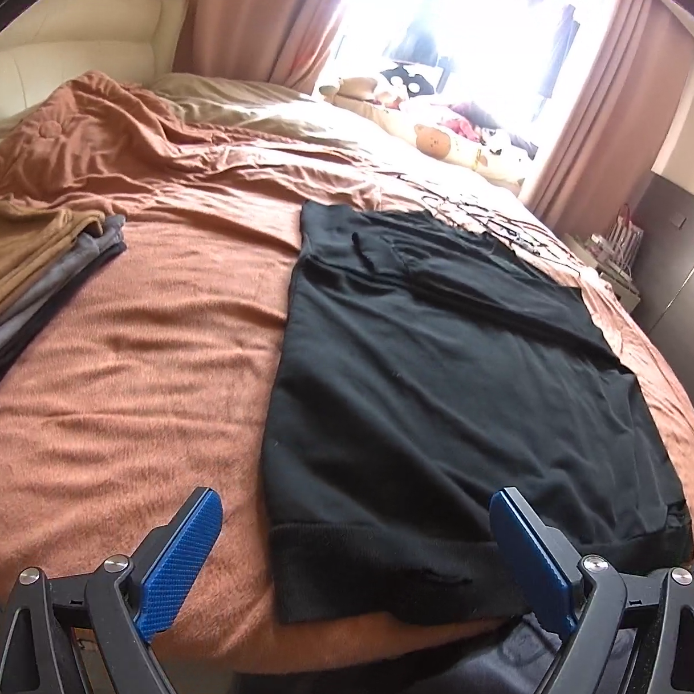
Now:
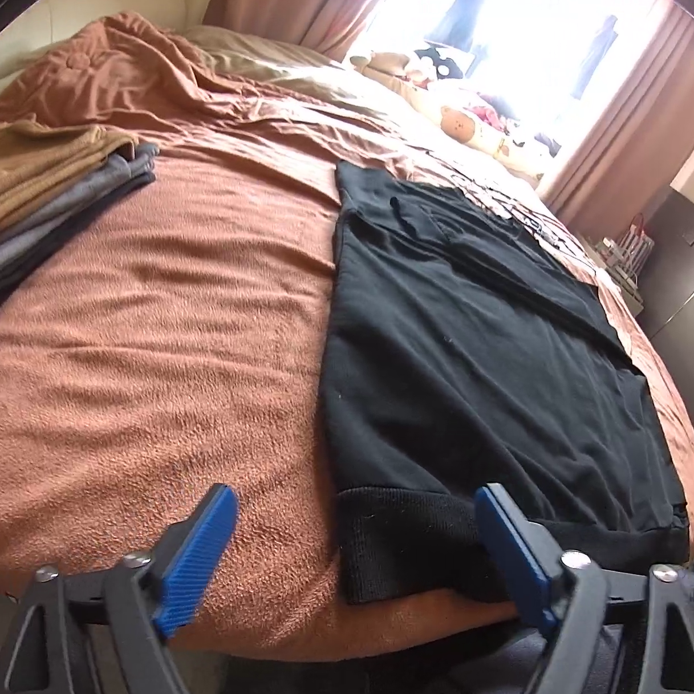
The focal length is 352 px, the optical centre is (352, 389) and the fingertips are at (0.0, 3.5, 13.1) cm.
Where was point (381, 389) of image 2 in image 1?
[318, 432]
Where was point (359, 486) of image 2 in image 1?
[286, 523]
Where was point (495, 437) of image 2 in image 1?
[436, 467]
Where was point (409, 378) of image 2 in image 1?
[345, 420]
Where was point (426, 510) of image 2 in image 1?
[351, 541]
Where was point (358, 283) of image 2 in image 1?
[305, 331]
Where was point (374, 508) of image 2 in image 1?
[300, 541]
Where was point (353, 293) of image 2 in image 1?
[298, 344]
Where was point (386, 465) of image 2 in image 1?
[316, 502]
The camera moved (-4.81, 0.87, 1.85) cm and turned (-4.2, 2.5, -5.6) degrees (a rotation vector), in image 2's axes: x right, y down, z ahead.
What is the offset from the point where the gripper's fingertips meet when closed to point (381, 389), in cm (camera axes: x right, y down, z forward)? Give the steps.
Same point in image 1: (318, 432)
Lens distortion: small
Corrected for the turn = (318, 432) rotated by (4.2, -2.5, 5.6) degrees = (300, 402)
Shift in x = 300 − 381 = -81 px
Pixels from centre = 300 − 352 = -52 px
Depth = (focal length × move right − pixels from centre × move ahead) / shift = (352 × (-4.81) − (-52) × 1.85) / (-81) = (-1693.12 − (-96.2)) / (-81) = -1596.92 / (-81) = 19.7 cm
Right of the camera = (x − centre x) × depth / focal length = (381 − 352) × 19.7 / 352 = 1.6 cm
Down from the camera = (y − centre y) × depth / focal length = (389 − 389) × 19.7 / 352 = 0.0 cm
Offset = (right, down, depth) − fingertips = (1.6, 0.0, 19.7) − (0.0, 3.5, 13.1) = (1.6, -3.5, 6.6) cm
Between the fingers? no
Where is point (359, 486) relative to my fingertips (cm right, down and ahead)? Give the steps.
Same point in image 1: (286, 523)
Lens distortion: small
Corrected for the turn = (286, 523) rotated by (4.2, -2.5, 5.6) degrees = (260, 488)
Shift in x = 260 − 359 = -99 px
Pixels from centre = 260 − 352 = -92 px
Depth = (focal length × move right − pixels from centre × move ahead) / shift = (352 × (-4.81) − (-92) × 1.85) / (-99) = (-1693.12 − (-170.2)) / (-99) = -1522.92 / (-99) = 15.4 cm
Right of the camera ≈ 0.3 cm
Down from the camera ≈ 4.4 cm
Offset = (right, down, depth) − fingertips = (0.3, 4.4, 15.4) − (0.0, 3.5, 13.1) = (0.3, 0.9, 2.3) cm
Between the fingers? no
